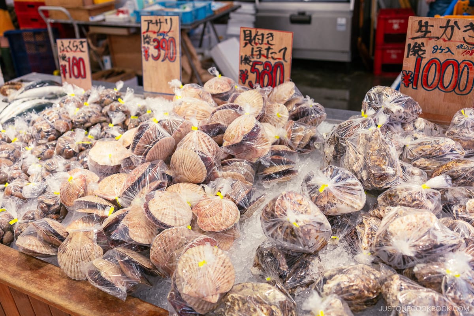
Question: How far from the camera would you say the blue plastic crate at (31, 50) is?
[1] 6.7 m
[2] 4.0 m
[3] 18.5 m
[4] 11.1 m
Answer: 2

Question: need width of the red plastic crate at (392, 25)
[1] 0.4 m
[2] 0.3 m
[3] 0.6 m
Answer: 1

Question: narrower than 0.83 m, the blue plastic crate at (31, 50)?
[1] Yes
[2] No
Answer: 1

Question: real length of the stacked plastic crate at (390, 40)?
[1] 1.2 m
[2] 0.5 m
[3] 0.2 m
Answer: 2

